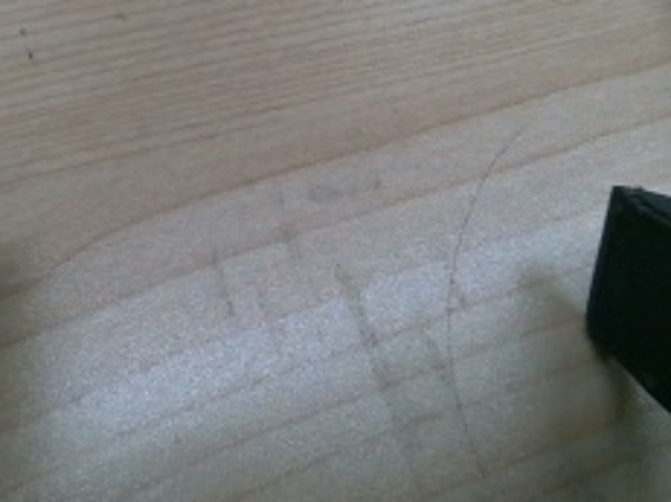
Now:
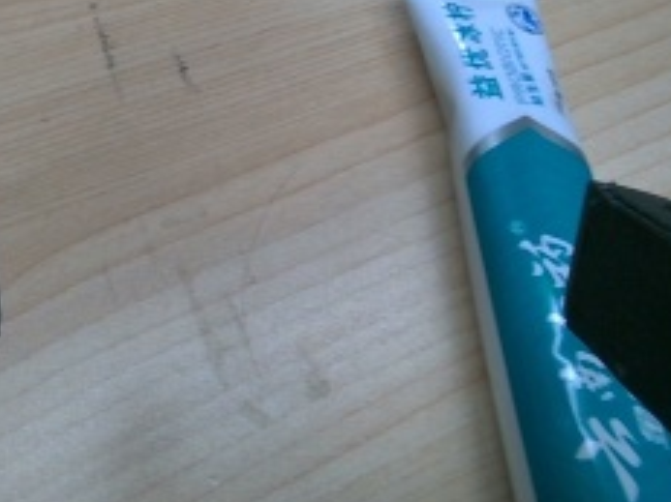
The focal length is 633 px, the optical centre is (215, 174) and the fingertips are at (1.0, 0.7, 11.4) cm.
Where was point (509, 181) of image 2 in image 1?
out of view
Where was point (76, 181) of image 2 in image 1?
[169, 113]
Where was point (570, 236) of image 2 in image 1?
out of view
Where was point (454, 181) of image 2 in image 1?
out of view
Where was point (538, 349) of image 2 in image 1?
out of view
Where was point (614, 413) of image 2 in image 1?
out of view
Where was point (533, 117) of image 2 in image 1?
out of view
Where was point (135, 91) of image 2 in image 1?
out of view
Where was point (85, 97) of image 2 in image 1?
out of view
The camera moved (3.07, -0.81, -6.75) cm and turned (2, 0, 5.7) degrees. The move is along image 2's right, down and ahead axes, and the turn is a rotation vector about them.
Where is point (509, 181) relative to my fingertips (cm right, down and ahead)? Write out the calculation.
Match in image 1: out of view, so can't triangulate
Estimated depth ~ 15.0 cm
Right of the camera = (x - centre x) * depth / focal length = (509 - 215) * 15.0 / 633 = 7.0 cm
Down from the camera = (y - centre y) * depth / focal length = (181 - 174) * 15.0 / 633 = 0.2 cm
Offset = (right, down, depth) - fingertips = (7.0, 0.2, 15.0) - (1.0, 0.7, 11.4) = (6.0, -0.5, 3.6) cm
If I closed now, would that point be between the fingertips? no
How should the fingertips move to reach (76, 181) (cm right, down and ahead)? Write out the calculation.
Match in image 1: (169, 113)
Lens distortion: small
Without the rotation = (169, 113) rotated by (-2, 0, -5.7) degrees = (164, 140)
Parallax in x = 164 - 76 = 88 px
Pixels from centre = 164 - 215 = -51 px
Depth = (focal length * move right - pixels from centre * move ahead) / parallax = (633 * 3.07 - (-51) * (-6.75)) / 88 = (1943.31 - 344.25) / 88 = 1599.06 / 88 = 18.2 cm
Right of the camera = (x - centre x) * depth / focal length = (76 - 215) * 18.2 / 633 = -4.0 cm
Down from the camera = (y - centre y) * depth / focal length = (181 - 174) * 18.2 / 633 = 0.2 cm
Offset = (right, down, depth) - fingertips = (-4.0, 0.2, 18.2) - (1.0, 0.7, 11.4) = (-5.0, -0.5, 6.8) cm
If I closed now, would that point be between the fingertips? no
